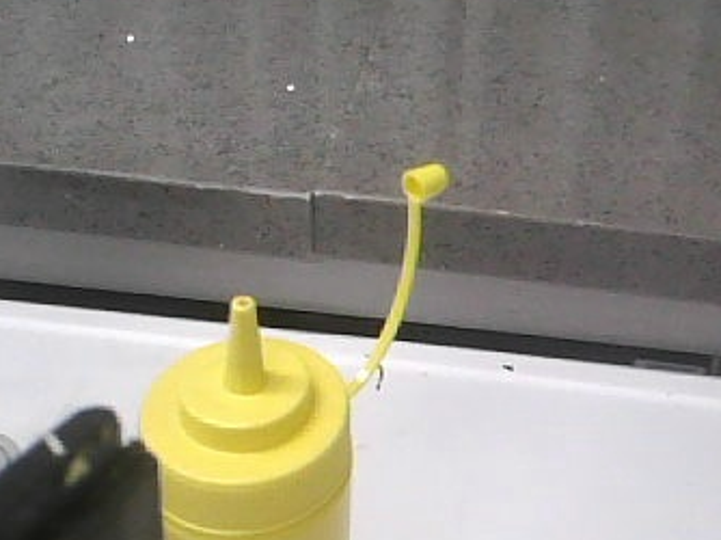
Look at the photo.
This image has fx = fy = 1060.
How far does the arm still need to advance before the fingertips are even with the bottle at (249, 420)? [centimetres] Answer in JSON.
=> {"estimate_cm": 15}
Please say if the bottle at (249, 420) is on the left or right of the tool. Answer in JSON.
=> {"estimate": "left"}
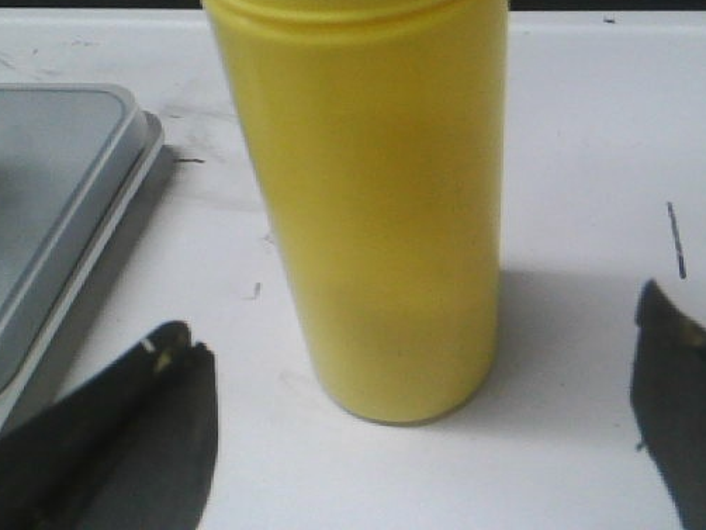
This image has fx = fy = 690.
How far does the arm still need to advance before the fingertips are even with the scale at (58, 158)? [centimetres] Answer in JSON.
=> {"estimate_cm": 15}
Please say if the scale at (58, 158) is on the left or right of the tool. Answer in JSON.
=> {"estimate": "left"}
